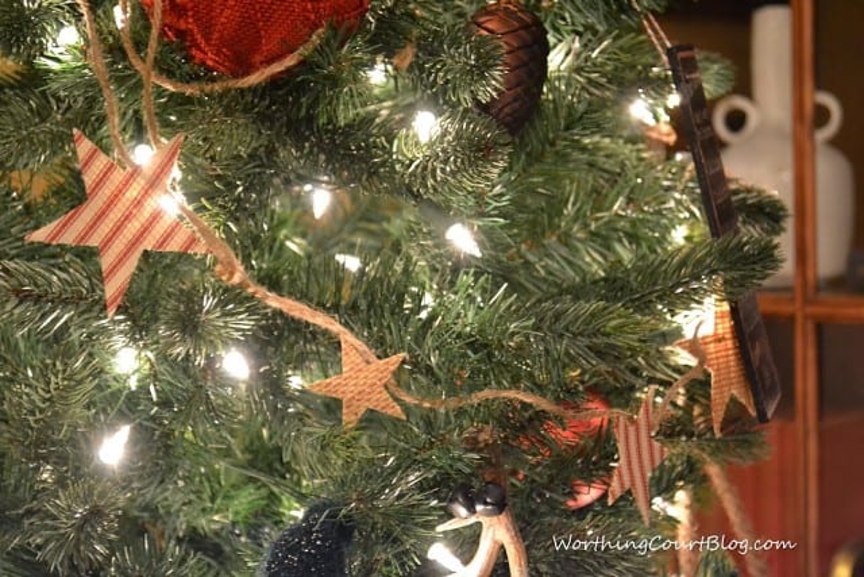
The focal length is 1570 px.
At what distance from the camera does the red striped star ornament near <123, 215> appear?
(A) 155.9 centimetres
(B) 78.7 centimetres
(B) 78.7 centimetres

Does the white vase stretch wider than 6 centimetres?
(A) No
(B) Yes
(B) Yes

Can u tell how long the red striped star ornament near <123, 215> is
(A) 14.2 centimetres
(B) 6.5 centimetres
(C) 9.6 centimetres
(C) 9.6 centimetres

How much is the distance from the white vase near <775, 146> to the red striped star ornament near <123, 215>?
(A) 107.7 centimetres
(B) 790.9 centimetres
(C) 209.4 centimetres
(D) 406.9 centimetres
(A) 107.7 centimetres

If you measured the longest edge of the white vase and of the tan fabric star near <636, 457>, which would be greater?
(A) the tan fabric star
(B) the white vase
(B) the white vase

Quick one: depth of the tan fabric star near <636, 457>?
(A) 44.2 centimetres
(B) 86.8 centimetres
(B) 86.8 centimetres

